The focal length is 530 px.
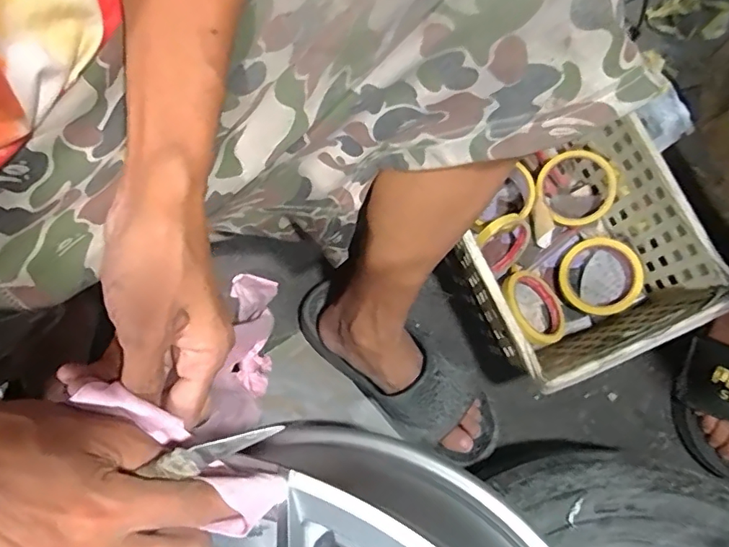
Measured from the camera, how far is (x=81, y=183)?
0.33 m

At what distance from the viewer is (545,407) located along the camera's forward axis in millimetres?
665

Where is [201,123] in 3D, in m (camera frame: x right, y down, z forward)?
(-0.086, -0.079, 0.278)

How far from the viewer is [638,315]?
639 mm

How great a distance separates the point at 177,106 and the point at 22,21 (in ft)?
0.34

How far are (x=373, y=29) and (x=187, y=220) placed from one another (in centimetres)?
13.5

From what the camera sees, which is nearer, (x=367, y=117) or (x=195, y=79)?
(x=195, y=79)

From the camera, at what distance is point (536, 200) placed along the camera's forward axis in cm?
68.7

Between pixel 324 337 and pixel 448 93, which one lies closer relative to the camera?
pixel 448 93

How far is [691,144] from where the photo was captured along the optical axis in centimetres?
74.5

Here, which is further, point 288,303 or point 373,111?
point 288,303

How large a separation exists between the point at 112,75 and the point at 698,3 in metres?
0.88

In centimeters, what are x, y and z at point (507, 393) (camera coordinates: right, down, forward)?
(17.8, 15.0, 66.0)

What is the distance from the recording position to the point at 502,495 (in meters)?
0.51

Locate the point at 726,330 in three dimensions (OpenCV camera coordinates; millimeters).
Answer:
(431, 67, 631)

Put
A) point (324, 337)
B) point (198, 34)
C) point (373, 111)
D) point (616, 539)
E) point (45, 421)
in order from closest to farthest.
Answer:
point (45, 421)
point (198, 34)
point (373, 111)
point (616, 539)
point (324, 337)

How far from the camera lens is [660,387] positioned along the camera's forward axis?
0.67 metres

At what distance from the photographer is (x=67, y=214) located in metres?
0.31

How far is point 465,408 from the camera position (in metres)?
0.61

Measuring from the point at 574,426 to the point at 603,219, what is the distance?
27.1cm

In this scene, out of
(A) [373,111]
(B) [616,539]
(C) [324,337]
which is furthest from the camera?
(C) [324,337]

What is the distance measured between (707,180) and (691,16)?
0.963ft

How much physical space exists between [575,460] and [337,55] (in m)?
0.46
